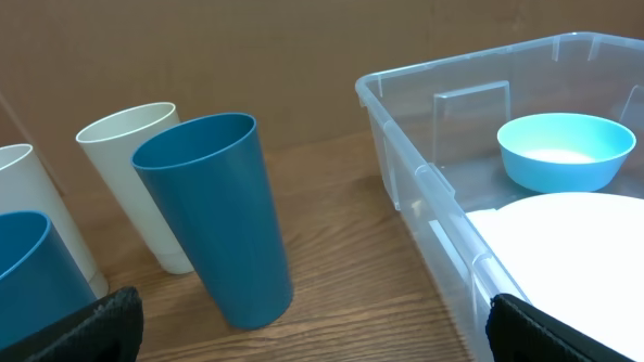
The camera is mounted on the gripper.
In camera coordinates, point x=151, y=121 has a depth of 35 centimeters.
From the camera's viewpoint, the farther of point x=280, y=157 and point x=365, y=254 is point x=280, y=157.
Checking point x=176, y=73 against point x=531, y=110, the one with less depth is point x=531, y=110.
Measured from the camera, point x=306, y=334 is 29 centimeters away.
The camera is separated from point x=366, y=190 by 45 centimeters.
